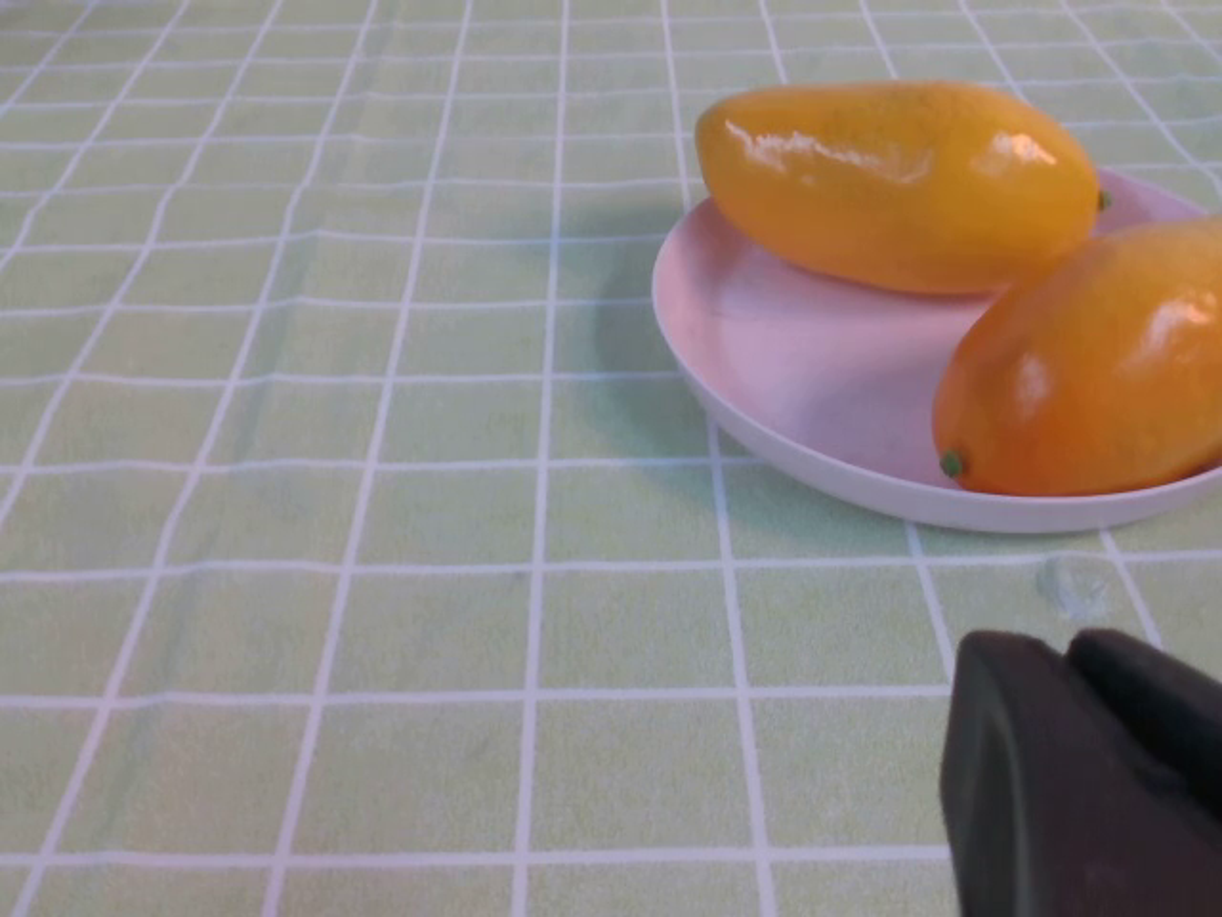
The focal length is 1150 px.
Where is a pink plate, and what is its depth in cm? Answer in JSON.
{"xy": [802, 383], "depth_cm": 34.3}
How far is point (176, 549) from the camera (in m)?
0.301
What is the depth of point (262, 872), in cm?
23.2
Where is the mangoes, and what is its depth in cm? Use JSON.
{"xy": [898, 184], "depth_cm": 33.6}
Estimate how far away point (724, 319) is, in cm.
36.7
